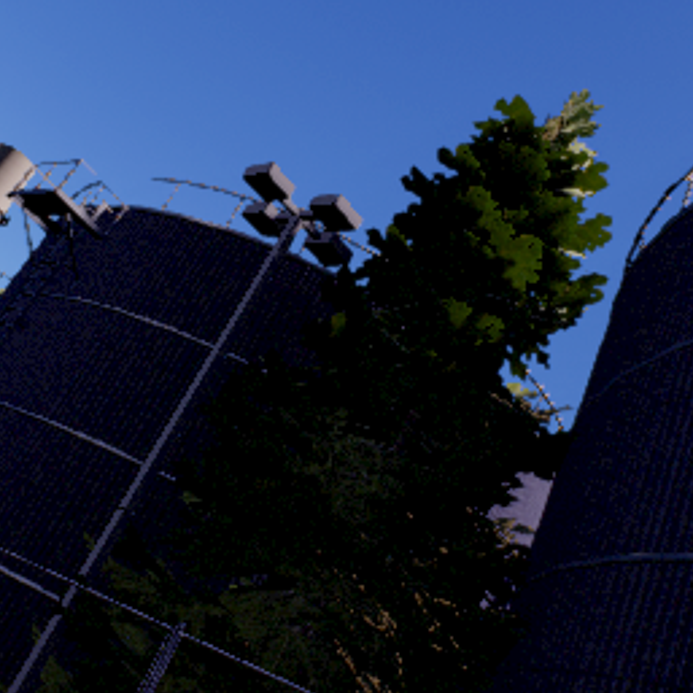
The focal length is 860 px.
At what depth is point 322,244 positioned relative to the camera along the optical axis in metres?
15.2

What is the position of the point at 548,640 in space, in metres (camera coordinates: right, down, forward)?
(2.54, 3.61, 11.31)

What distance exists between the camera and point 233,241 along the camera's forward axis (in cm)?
2156

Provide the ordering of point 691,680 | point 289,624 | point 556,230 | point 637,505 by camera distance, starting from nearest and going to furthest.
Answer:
point 691,680, point 637,505, point 289,624, point 556,230

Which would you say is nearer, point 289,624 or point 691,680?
point 691,680

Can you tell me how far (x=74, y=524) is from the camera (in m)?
18.6

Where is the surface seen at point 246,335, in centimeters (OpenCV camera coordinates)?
(-237, -38, 2046)

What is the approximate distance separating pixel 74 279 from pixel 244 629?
1276 centimetres

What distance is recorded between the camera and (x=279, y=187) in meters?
14.2

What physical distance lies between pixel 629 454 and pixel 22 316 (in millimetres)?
15742

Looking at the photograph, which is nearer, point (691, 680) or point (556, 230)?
point (691, 680)

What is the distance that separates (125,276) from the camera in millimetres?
21637

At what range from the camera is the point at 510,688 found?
11.8 m

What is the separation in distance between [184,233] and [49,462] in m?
6.51

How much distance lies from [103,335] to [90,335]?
1.25ft

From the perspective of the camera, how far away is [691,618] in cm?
917

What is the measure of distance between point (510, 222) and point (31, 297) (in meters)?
13.5

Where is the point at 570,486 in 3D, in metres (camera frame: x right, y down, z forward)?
(3.36, 2.02, 13.30)

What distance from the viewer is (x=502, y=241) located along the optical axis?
14.8 m

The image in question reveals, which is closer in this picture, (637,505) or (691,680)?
(691,680)

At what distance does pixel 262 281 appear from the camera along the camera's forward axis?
14308 mm

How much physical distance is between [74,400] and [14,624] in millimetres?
4848

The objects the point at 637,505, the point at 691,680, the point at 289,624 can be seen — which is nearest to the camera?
the point at 691,680
